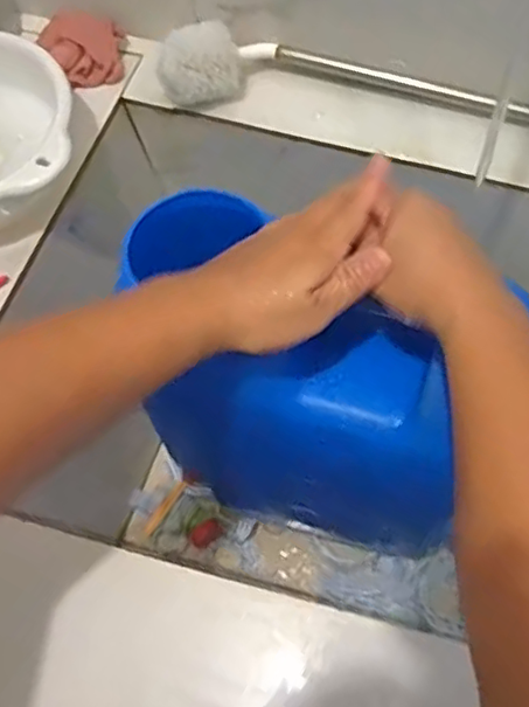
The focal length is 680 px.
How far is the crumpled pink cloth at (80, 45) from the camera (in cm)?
70.8
